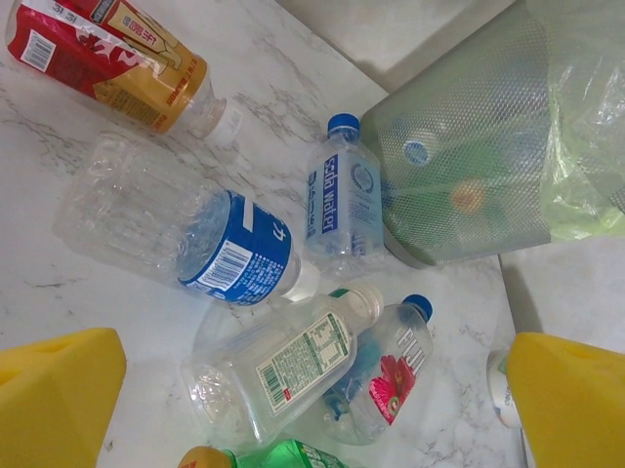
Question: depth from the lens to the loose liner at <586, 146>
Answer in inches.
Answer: 10.4 in

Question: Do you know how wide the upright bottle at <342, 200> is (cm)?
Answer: 6.6 cm

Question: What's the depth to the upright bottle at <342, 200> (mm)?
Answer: 314 mm

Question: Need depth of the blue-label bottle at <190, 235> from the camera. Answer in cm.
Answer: 23.8 cm

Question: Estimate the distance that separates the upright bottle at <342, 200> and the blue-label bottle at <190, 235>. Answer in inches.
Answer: 5.1 in

